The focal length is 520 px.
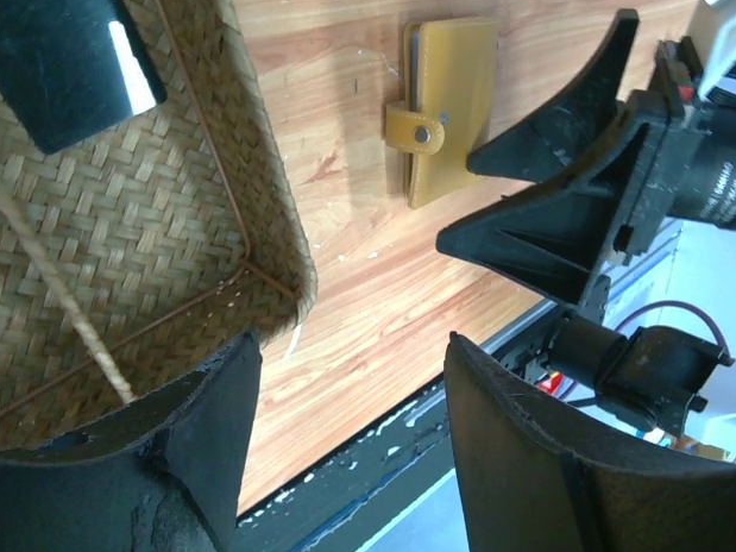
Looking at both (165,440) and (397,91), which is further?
(397,91)

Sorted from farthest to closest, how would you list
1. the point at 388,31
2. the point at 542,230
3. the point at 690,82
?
the point at 388,31 → the point at 542,230 → the point at 690,82

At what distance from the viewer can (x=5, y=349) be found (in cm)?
20.5

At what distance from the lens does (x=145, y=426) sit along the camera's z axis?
0.079 m

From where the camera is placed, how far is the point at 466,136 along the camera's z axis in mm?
328

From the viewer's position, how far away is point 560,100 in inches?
11.71

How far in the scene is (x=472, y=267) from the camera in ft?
1.336

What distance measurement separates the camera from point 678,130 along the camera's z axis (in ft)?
0.632

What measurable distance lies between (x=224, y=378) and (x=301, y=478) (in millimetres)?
287

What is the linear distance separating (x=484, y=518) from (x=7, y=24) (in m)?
0.210

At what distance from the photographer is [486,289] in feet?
1.421

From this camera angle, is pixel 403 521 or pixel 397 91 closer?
pixel 397 91

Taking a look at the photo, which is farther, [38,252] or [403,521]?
[403,521]

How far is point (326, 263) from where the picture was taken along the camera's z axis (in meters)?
0.306

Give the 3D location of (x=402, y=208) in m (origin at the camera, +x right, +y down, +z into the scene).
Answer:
(0.022, -0.043, 0.333)

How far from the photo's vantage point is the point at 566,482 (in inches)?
2.50

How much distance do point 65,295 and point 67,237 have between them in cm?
6.1

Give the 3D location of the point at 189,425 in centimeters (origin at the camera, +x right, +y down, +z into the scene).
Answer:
(-2.9, 2.4, 8.2)

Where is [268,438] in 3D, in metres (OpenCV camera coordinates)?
(-0.064, 0.103, 0.324)

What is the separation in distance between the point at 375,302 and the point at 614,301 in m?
0.408

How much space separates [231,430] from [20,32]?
162 mm

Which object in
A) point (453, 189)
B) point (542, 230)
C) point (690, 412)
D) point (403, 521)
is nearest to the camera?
point (542, 230)

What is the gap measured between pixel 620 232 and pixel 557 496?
0.687ft
